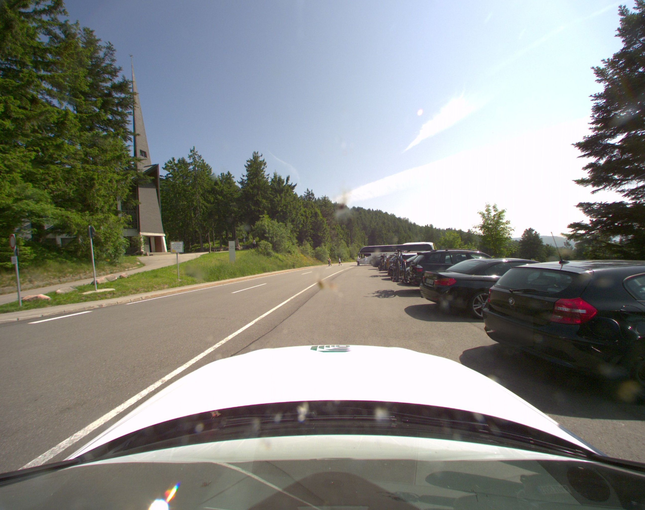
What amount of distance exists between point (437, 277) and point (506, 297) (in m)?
2.65

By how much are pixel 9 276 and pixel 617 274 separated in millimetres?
22769

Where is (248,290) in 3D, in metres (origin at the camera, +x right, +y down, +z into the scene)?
(-3.84, 1.80, 11.79)

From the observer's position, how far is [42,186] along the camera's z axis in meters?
14.9

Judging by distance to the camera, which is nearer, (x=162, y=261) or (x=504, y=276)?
(x=504, y=276)

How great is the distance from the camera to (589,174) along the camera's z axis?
32.9 ft

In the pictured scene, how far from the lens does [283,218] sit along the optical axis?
50282 mm

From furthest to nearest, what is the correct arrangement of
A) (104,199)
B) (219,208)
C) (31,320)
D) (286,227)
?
(219,208) > (286,227) > (104,199) > (31,320)

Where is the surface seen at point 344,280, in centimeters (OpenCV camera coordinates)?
(109, 164, 1509)

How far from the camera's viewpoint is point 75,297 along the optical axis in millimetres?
10913

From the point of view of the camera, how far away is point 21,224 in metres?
14.5

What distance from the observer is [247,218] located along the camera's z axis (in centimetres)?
5389

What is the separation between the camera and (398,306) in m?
6.80

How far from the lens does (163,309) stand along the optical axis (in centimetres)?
781

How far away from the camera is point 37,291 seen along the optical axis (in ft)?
40.4

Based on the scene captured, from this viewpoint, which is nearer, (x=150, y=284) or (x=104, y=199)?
(x=150, y=284)

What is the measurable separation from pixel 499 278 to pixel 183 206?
60.6 meters

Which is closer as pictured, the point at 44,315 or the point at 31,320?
the point at 31,320

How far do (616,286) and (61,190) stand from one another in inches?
998

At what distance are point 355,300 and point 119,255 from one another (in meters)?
22.0

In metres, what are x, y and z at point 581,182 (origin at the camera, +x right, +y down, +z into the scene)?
(11.24, -3.08, 10.67)

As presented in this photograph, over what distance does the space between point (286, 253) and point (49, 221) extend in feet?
106

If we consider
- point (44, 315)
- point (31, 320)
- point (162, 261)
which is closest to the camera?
point (31, 320)
